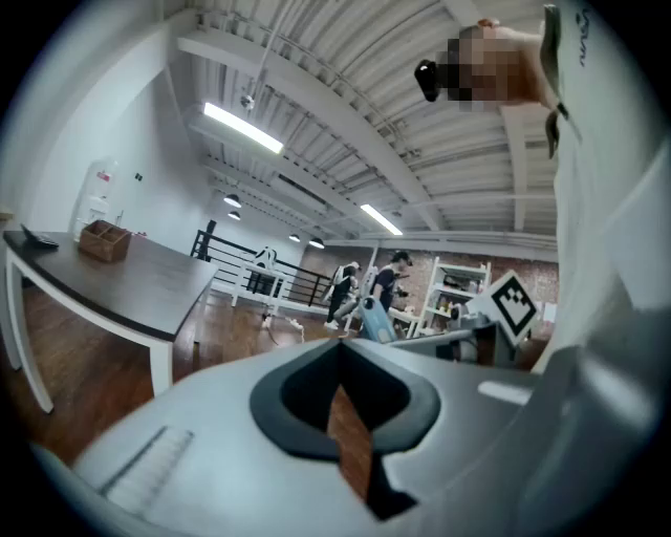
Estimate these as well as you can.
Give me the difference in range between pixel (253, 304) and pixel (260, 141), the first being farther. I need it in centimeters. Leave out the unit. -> 118
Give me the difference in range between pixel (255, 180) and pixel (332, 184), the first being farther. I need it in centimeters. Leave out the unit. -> 65
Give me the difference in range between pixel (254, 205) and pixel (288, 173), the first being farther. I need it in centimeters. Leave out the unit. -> 200
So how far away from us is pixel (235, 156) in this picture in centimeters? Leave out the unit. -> 311
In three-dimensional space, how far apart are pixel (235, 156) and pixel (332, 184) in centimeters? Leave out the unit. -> 263
